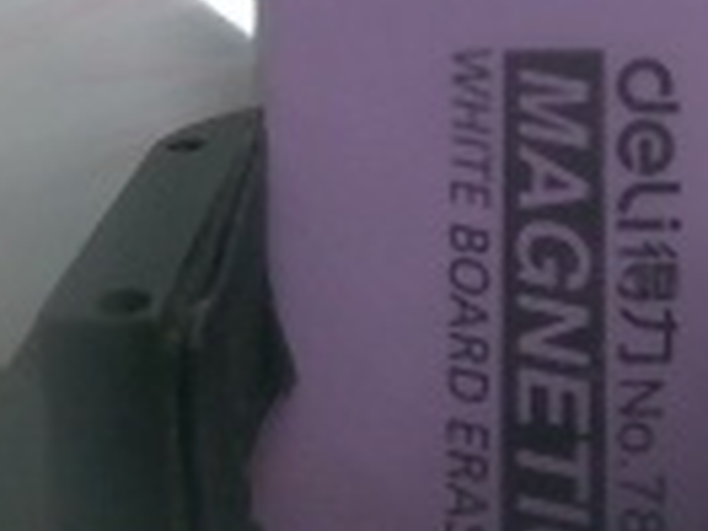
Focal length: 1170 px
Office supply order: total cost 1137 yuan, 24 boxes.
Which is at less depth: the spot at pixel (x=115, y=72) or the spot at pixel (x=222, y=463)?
the spot at pixel (x=222, y=463)

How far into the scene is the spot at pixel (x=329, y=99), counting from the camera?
8.9 cm

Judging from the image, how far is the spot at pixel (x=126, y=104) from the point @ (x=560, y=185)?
5.4 cm

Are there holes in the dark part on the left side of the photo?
Yes, the dark part on the left has two visible holes.

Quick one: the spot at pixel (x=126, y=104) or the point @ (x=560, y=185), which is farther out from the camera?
the spot at pixel (x=126, y=104)

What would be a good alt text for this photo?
A blurry close-up of a purple deli magnetic whiteboard eraser beside a dark part with holes.

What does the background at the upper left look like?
A pale, blurry grey-white surface

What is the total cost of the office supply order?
1137 yuan

